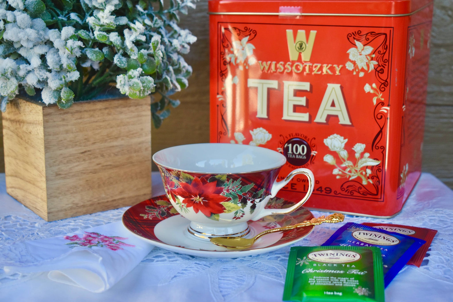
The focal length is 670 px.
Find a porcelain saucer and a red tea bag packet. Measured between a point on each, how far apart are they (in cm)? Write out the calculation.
Porcelain saucer: at (180, 241), depth ≈ 49.6 cm
Red tea bag packet: at (411, 233), depth ≈ 52.3 cm
Difference in the image plane ≈ 17.8 cm
Depth difference = 52.3 - 49.6 = 2.7 cm
Total distance = √(difference in the image plane² + depth difference²) = √(17.8² + 2.7²) = 18.0 cm
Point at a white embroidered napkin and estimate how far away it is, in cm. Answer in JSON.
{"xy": [85, 256], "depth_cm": 44.8}
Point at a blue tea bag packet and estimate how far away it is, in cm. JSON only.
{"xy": [381, 240], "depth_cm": 50.2}
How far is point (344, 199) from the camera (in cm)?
58.4
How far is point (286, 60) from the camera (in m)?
0.581
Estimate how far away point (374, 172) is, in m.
0.570
